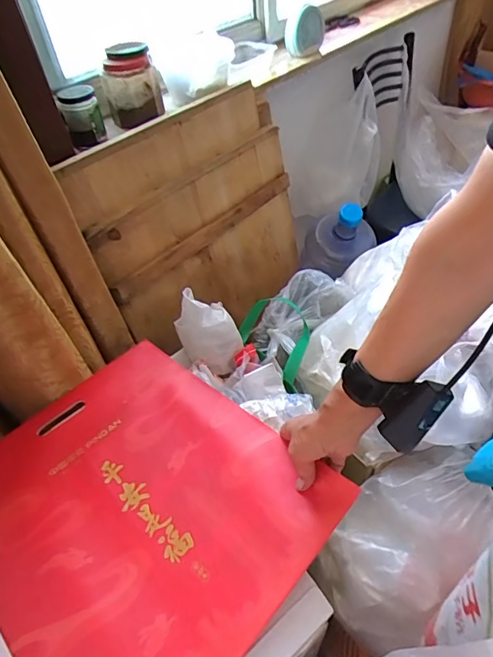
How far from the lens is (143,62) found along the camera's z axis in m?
0.801

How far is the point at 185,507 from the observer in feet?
1.786

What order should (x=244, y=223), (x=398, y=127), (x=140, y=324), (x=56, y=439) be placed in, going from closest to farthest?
(x=56, y=439)
(x=140, y=324)
(x=244, y=223)
(x=398, y=127)

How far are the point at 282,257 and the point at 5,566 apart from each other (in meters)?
0.890

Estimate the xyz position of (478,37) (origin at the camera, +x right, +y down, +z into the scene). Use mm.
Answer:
(867, -1085, 1608)

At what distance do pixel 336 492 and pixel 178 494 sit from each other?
0.202m

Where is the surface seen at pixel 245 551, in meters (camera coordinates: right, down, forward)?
(-0.001, 0.253, 0.488)

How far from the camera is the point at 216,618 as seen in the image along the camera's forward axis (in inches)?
17.85

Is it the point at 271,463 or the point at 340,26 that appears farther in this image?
the point at 340,26

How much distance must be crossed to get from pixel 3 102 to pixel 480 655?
0.718 metres

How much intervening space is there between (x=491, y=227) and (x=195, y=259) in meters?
0.729

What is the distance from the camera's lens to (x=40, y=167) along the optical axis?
60.3cm

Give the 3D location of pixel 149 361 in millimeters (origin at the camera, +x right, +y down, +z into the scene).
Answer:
(-163, 56, 726)

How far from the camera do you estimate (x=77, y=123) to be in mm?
781

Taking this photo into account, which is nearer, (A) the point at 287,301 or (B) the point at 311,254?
(A) the point at 287,301

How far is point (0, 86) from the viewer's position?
51.8 centimetres

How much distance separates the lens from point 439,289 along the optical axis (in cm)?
32.4

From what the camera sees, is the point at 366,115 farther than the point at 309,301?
Yes

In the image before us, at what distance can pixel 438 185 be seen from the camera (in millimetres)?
1302

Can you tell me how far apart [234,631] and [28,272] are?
1.706 feet

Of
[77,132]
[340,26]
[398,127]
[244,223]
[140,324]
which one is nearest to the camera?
[77,132]

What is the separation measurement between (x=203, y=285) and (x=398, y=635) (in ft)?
2.430

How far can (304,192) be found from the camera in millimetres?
1256
